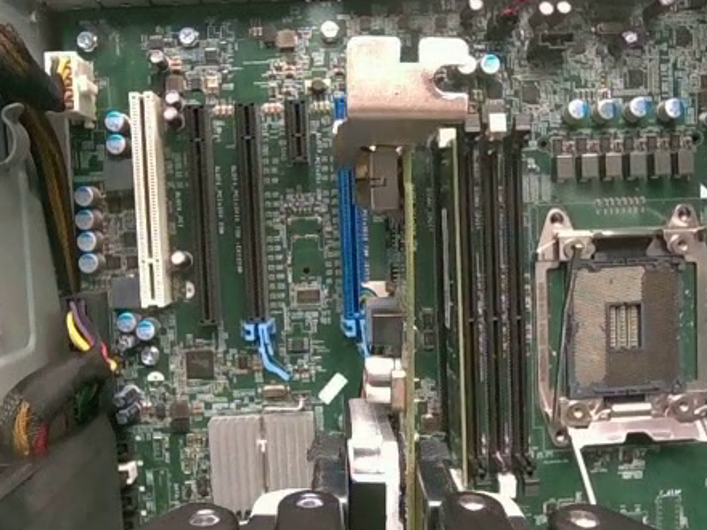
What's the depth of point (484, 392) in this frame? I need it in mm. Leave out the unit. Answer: 270
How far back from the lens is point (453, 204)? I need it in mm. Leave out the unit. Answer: 239
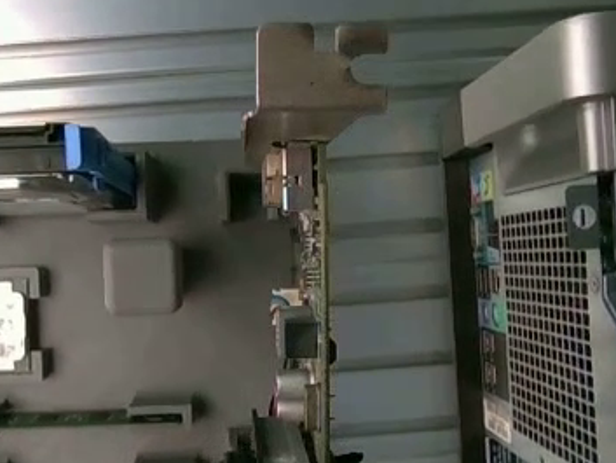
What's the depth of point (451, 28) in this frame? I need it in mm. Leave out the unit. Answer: 422
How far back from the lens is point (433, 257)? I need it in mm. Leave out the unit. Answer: 416
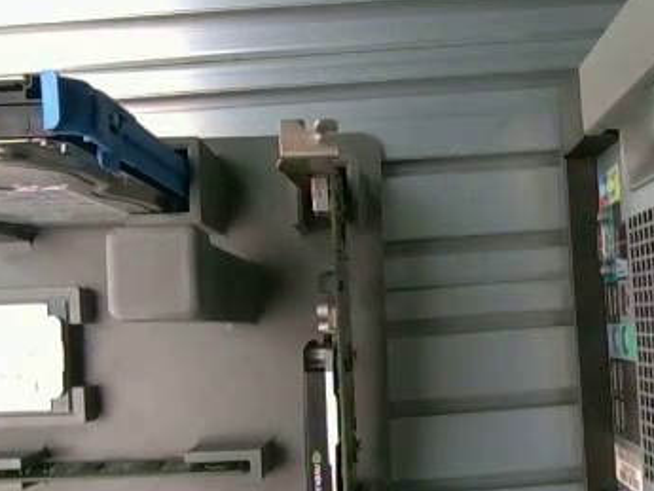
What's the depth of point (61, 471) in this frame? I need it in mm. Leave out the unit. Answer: 351
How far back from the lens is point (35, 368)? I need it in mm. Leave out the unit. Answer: 362
